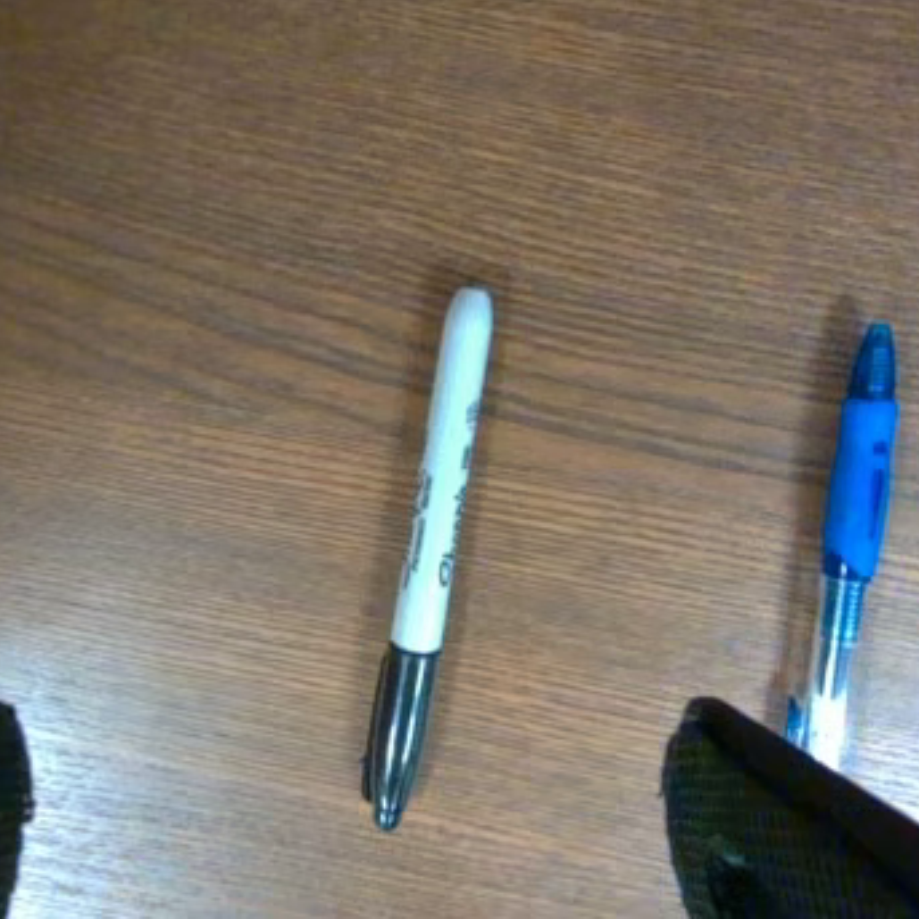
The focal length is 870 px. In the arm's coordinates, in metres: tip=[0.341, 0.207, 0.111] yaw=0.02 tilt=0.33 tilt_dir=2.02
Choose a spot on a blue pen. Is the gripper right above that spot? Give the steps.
Blue pen: pixel (856, 515)
Where the gripper would land: (424, 510)
Error right in the image ≈ 0.096 m
Error up in the image ≈ 0.002 m
Image right, in the arm's axes = (cos(yaw), sin(yaw)) = (cos(0.02), sin(0.02)) = (1.000, 0.020)
Image up, in the arm's axes = (-sin(yaw), cos(yaw)) = (-0.020, 1.000)
Move = error right · image right + error up · image up = 0.096 · (1.000, 0.020) + 0.002 · (-0.020, 1.000) = (0.096, 0.004) m
New position = tip + move = (0.341, 0.207) + (0.096, 0.004) = (0.437, 0.211) m
Distance to move = √(0.096² + 0.004²) = 0.096 m
Lined up (within 0.02 m)? 0.096 ≥ 0.02, so no
